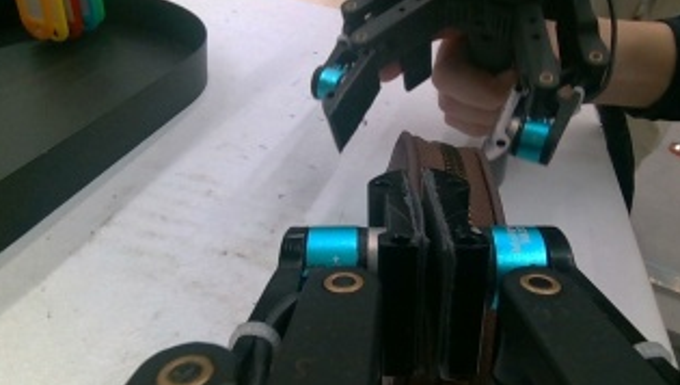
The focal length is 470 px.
[request] Find the distance between the tray seen at (44, 130) and the camera. Use centimeters. Tell me briefly.
[reply] Close to 26.0 cm.
[request] Which of the spot at (162, 195) or the spot at (126, 50) is the shorter distance from the camera? Answer in a sentence.
[reply] The spot at (162, 195) is in front.
[request] What's the camera's distance to the spot at (210, 148) in centimeters? Tell me briefly.
[reply] Looks like 27.1 cm.
[request] From where this photo was taken, how far away is the spot at (5, 104) in centimeters? Answer in a sentence.
[reply] The depth is 27.3 cm.
[request] Is the spot at (570, 375) farther from the camera than the spot at (534, 141), or is it the other way around? Answer in a sentence.
[reply] It's the spot at (534, 141).
